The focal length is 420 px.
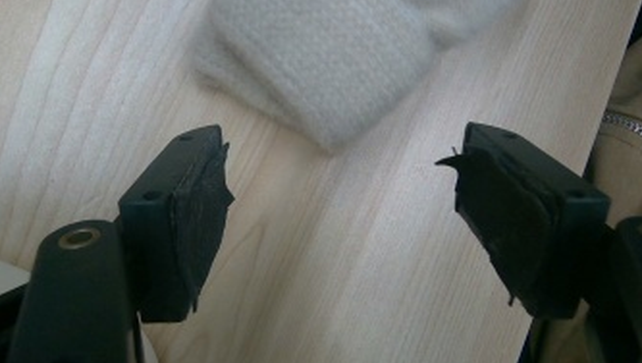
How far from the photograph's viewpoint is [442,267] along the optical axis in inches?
7.18

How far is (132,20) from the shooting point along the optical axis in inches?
6.69

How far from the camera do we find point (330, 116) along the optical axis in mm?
164

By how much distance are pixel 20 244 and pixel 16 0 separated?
9.8cm

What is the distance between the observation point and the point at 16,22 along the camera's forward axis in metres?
0.16

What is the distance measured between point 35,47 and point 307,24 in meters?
0.11

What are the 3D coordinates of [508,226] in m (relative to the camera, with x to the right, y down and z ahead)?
(0.038, 0.009, 0.087)

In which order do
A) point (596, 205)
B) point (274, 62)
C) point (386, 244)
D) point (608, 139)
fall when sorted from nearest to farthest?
point (596, 205) → point (274, 62) → point (386, 244) → point (608, 139)

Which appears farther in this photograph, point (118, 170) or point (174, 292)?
point (118, 170)

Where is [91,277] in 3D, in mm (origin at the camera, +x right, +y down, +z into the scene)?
(-34, 14, 62)

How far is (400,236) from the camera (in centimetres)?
18.1

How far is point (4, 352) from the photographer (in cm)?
6.2

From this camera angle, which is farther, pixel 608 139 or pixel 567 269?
pixel 608 139

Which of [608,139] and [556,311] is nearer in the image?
[556,311]

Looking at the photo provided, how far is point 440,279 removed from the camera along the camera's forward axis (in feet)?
0.60

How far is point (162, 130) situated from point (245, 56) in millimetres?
46

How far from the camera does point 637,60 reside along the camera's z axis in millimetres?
237

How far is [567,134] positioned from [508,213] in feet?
0.45

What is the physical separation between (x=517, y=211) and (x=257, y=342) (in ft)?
0.40

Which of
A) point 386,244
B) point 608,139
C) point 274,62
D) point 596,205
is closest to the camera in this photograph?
point 596,205

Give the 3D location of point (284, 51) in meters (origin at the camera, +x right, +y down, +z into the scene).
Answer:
(-0.014, -0.051, 0.160)

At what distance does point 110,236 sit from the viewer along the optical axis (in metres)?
0.07

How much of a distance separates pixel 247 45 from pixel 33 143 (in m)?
0.09
